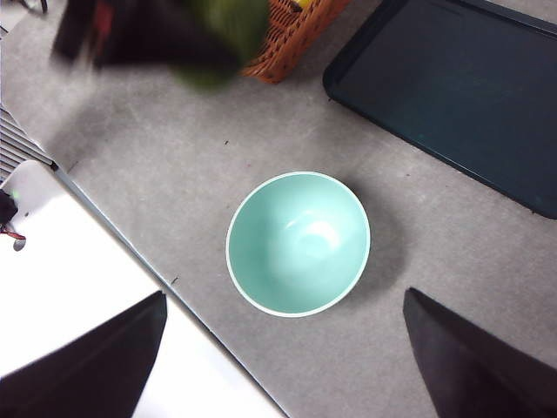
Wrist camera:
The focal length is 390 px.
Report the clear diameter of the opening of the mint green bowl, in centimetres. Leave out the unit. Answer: 11.2
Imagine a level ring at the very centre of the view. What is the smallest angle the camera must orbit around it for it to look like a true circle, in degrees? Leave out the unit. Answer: 27
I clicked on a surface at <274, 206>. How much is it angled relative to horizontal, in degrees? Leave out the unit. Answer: 68
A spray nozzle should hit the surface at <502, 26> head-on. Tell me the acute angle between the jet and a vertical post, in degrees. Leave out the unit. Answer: 2
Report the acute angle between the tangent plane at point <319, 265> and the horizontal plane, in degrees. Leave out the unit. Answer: 8
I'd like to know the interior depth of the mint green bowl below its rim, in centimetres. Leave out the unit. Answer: 5.3
